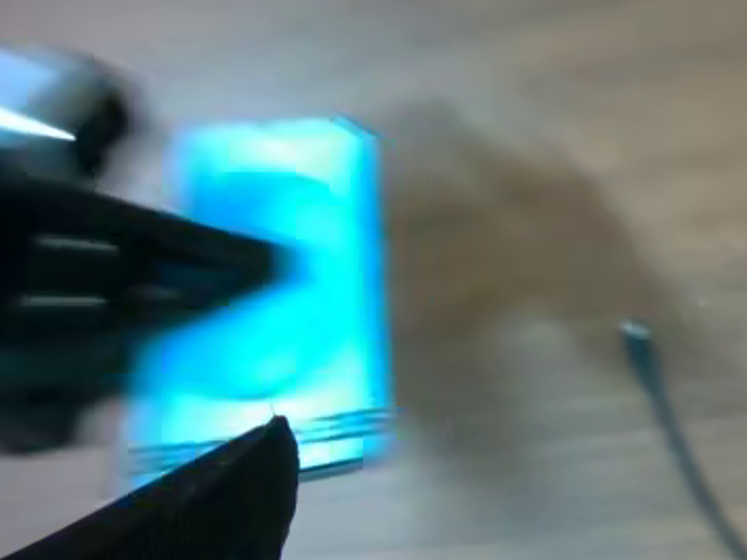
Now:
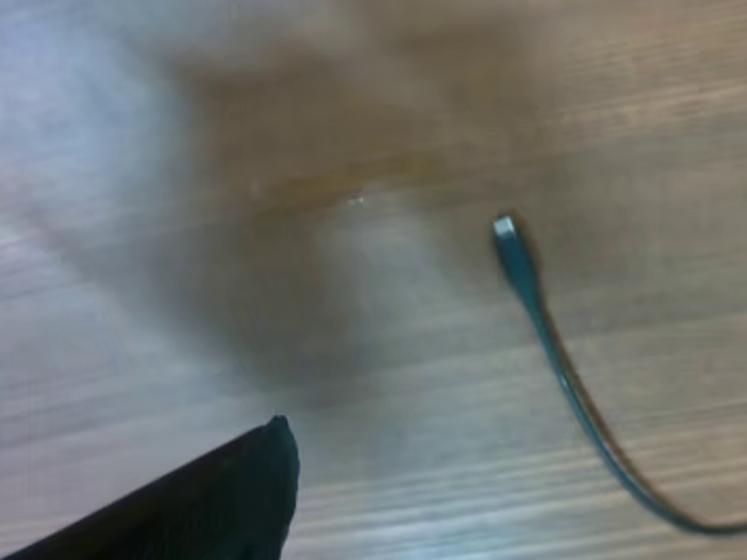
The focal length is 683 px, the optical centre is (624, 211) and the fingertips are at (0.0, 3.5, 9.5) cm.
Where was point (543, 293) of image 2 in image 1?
[664, 385]
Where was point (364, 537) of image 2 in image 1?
out of view
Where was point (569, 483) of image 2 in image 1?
[688, 550]
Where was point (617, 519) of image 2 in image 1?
out of view
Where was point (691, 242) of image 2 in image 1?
out of view
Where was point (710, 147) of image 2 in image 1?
out of view
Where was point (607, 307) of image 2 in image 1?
[717, 397]
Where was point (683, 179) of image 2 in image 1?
out of view
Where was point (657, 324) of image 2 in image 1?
out of view
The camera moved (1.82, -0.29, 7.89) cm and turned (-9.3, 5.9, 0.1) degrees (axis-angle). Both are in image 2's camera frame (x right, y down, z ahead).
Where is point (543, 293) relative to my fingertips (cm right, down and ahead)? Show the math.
Match in image 1: (664, 385)
Lens distortion: small
Corrected for the turn = (664, 385) rotated by (9.3, -5.9, -0.1) degrees = (594, 270)
Parallax in x = 594 - 543 = 51 px
Pixels from centre = 594 - 624 = -30 px
Depth = (focal length * move right - pixels from centre * move ahead) / parallax = (683 * 1.82 - (-30) * 7.89) / 51 = (1243.06 - (-236.7)) / 51 = 1479.76 / 51 = 29.0 cm
Right of the camera = (x - centre x) * depth / focal length = (543 - 624) * 29.0 / 683 = -3.4 cm
Down from the camera = (y - centre y) * depth / focal length = (293 - 211) * 29.0 / 683 = 3.5 cm
Offset = (right, down, depth) - fingertips = (-3.4, 3.5, 29.0) - (0.0, 3.5, 9.5) = (-3.4, 0.0, 19.5) cm
If I closed now, would that point be between the fingertips? no
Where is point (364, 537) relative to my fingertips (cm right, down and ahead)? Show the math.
Match in image 1: out of view, so can't triangulate
Depth ≈ 30.0 cm
Right of the camera ≈ -11.6 cm
Down from the camera ≈ 14.5 cm
Offset = (right, down, depth) - fingertips = (-11.6, 14.5, 30.0) - (0.0, 3.5, 9.5) = (-11.6, 11.0, 20.5) cm
If I closed now, would that point be between the fingertips? no
